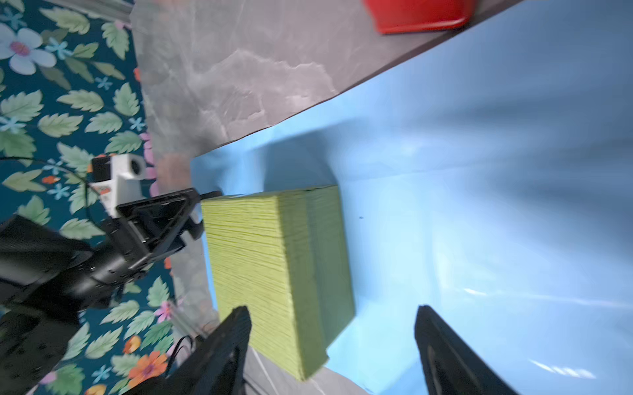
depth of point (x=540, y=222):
0.128 metres
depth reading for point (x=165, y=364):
0.657 metres
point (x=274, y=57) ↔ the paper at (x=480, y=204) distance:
0.240 metres
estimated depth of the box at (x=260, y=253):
0.174 metres
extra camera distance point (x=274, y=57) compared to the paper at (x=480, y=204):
0.100 metres
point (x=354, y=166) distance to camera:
0.200 metres
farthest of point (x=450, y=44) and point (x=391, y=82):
point (x=391, y=82)
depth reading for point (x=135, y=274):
0.287 metres
